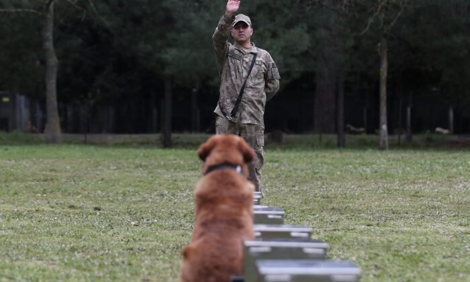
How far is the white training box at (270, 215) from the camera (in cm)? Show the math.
Edges: (253, 214), (284, 214)
Physical size ~ 24.1 cm
Size in pixels = 284 - 253 = 31 px
Focal length ~ 1640 px
Depth = focal length * physical size / size in pixels = 1640 * 24.1 / 31 = 1275.0 cm
